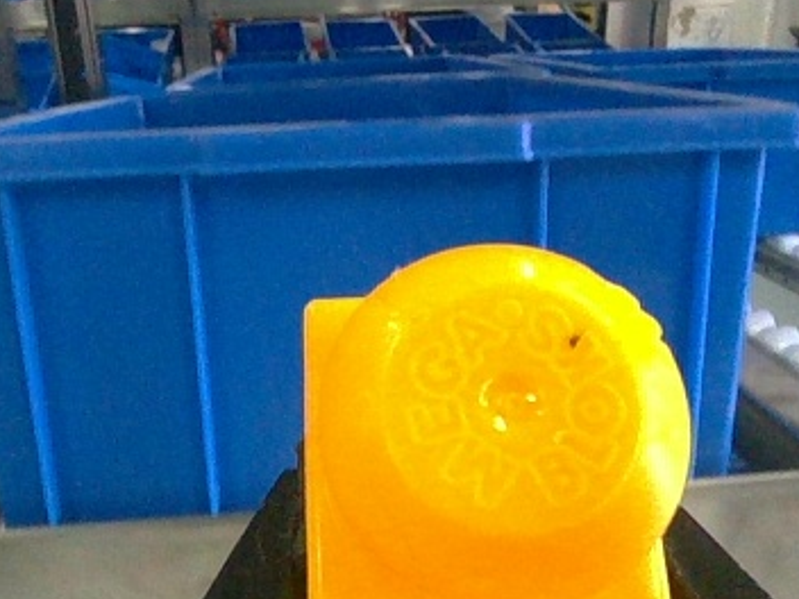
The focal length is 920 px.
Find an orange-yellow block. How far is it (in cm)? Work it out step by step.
Pixel: (505, 418)
Opposite edges: (304, 542), (665, 532)
Apparent size = sqrt((665 - 304)^2 + (542 - 532)^2) = 361 px
Actual size ≈ 2.8 cm
Depth = focal length * actual size / apparent size = 920 * 2.8 / 361 = 7.1 cm
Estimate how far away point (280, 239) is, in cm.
34.9
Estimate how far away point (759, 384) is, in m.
0.52
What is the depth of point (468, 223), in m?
0.36
